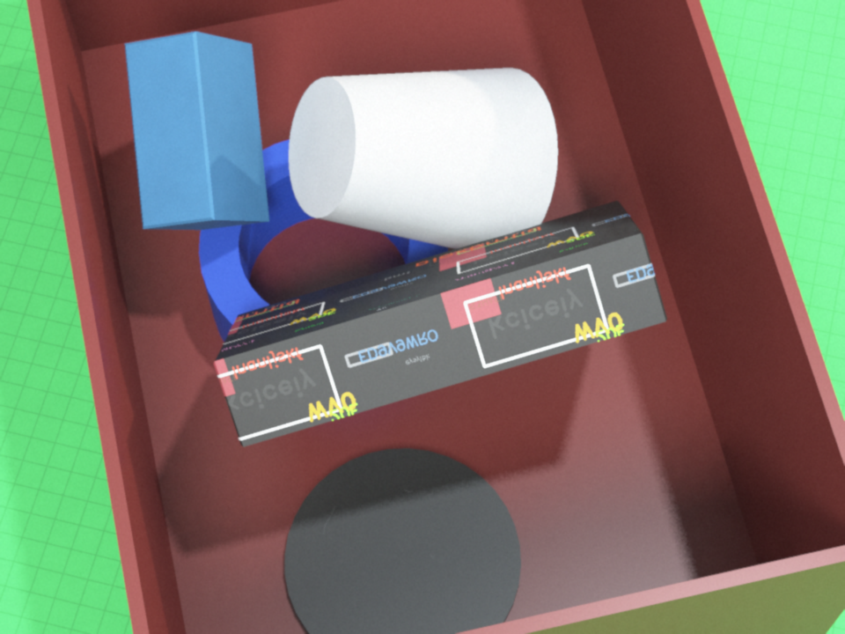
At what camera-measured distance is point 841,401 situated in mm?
849

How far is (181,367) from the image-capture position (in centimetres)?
85.4

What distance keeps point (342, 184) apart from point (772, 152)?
0.843 ft

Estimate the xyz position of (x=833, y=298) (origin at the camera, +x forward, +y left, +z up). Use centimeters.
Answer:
(87.0, -19.2, 0.9)

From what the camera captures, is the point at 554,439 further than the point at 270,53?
No

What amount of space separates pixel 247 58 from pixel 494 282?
184 mm

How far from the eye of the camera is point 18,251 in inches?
34.73

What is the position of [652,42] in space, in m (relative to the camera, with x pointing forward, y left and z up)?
(0.806, -0.100, 0.119)

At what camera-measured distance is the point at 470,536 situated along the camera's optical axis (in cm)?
81.6

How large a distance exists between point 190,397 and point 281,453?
0.050 meters

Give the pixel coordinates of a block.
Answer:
[196, 132]

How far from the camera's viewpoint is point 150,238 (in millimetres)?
881

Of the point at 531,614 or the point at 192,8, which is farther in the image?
the point at 192,8

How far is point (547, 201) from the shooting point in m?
0.775

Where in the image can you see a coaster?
(402, 549)

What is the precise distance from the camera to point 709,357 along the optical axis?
0.822 m

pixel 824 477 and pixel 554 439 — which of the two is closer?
pixel 824 477

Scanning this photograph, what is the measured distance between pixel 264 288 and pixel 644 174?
18.6 cm

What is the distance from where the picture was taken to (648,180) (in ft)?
2.855
